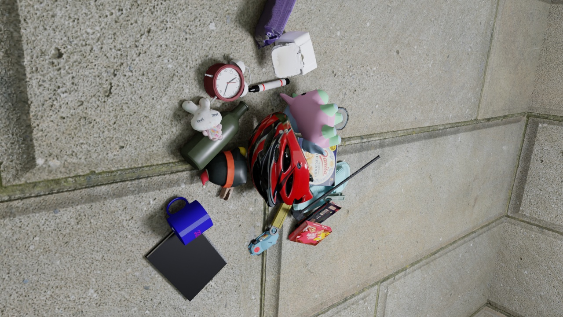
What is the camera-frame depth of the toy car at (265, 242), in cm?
124.4
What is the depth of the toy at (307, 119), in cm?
111.2
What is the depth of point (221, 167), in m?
0.992
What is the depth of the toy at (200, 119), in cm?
96.5
